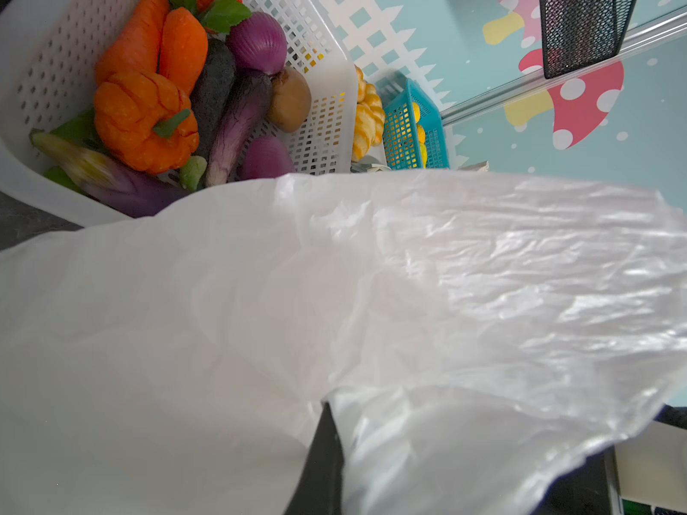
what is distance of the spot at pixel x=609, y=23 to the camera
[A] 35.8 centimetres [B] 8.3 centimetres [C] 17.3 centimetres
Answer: A
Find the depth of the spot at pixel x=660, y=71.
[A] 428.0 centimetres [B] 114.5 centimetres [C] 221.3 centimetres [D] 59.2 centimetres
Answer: D
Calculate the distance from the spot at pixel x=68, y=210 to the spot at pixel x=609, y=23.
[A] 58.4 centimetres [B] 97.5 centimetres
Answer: A
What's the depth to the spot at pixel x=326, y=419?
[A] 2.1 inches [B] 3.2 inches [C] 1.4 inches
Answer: B
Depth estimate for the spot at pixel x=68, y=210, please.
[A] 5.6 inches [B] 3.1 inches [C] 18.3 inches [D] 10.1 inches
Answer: A
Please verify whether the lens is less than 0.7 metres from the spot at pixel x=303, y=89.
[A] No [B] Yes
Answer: B
